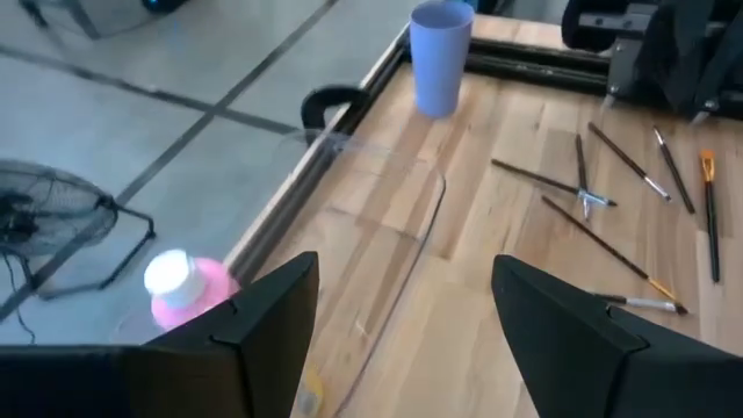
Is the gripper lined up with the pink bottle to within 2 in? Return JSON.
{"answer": false}
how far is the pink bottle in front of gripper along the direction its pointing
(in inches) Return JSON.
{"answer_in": 3.6}
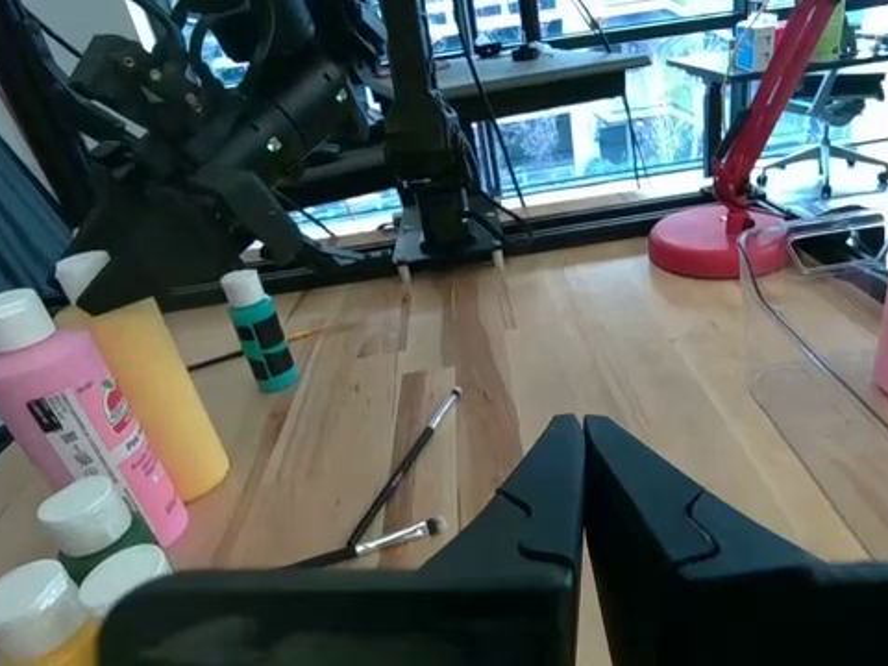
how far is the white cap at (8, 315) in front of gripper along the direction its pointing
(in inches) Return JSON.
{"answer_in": 6.7}
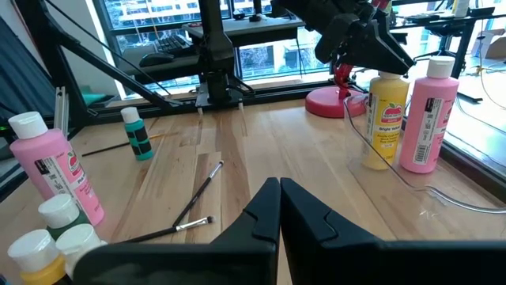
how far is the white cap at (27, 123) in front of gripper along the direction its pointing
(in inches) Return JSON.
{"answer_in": 6.6}
